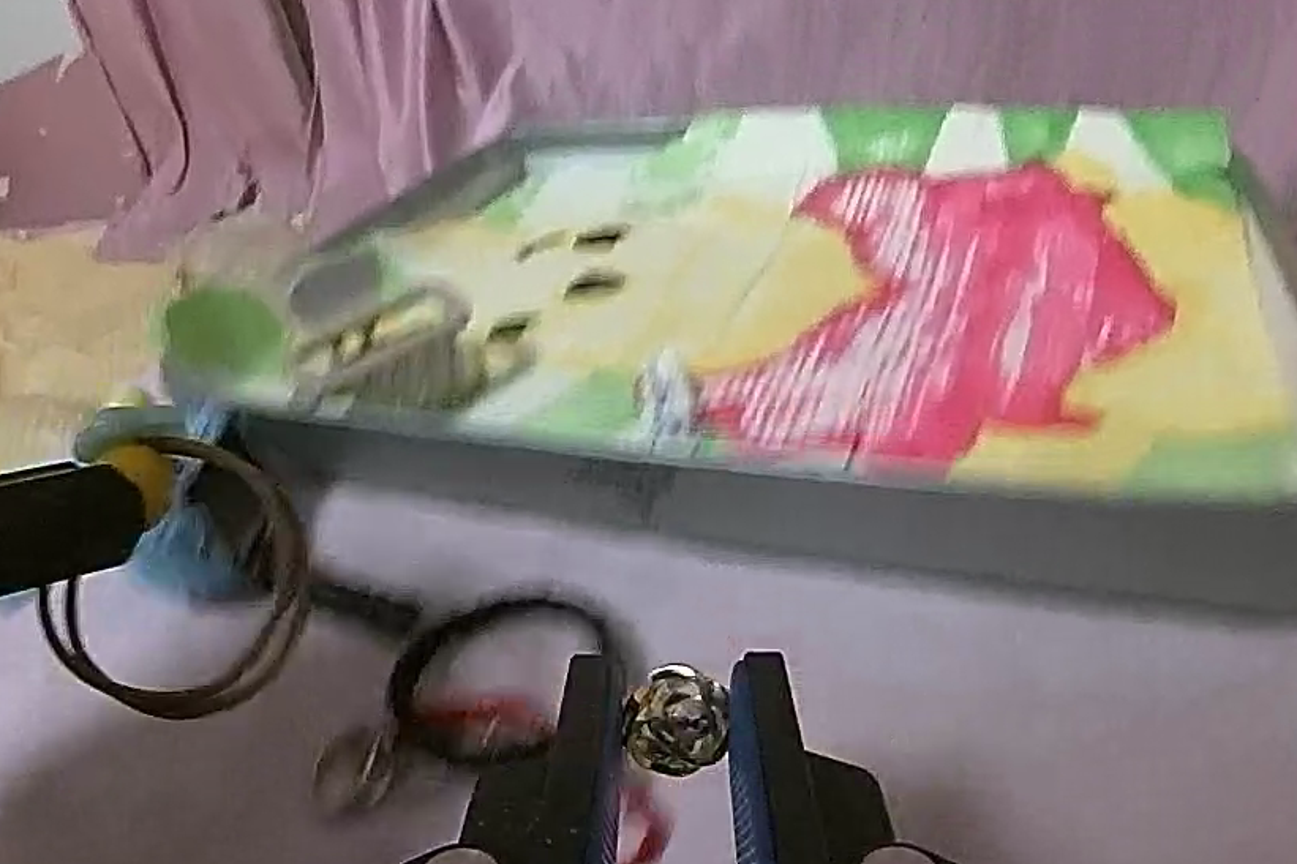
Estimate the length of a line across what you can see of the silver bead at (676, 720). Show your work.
Actual size ≈ 1.5 cm
Opposite edges: (676, 664), (676, 779)
Size in pixels = 779 − 664 = 115 px
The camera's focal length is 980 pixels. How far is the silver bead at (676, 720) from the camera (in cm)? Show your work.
Distance = focal length × actual size ÷ size in pixels = 980 × 1.5 ÷ 115 = 12.8 cm
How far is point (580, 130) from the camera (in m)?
0.458
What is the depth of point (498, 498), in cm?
24.7
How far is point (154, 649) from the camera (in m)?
0.231
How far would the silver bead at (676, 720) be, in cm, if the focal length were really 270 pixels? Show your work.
Distance = focal length × actual size ÷ size in pixels = 270 × 1.5 ÷ 115 = 3.5 cm
